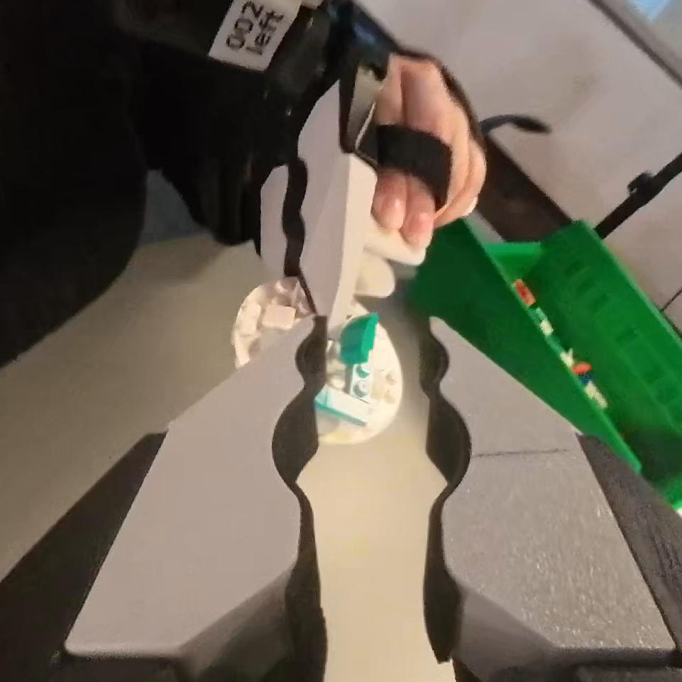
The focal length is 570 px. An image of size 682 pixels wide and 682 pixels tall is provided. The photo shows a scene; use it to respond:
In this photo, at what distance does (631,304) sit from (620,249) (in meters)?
2.412

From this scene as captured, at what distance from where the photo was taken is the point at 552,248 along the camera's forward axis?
618 mm

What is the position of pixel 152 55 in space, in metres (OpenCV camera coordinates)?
(-0.099, -0.153, 0.324)

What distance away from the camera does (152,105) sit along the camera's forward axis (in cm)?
34.5

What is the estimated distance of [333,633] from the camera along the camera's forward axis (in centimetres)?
31.6

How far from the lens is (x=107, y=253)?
0.317m

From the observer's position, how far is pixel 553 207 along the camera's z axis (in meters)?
2.854

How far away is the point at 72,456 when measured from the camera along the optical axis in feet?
1.022

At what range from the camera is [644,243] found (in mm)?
2638

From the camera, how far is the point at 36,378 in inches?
12.95

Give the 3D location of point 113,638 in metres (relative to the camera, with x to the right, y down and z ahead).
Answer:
(-0.025, 0.034, 0.065)

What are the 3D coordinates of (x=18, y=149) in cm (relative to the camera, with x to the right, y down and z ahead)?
(-13.0, -7.7, 24.8)

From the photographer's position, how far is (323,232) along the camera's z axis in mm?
196
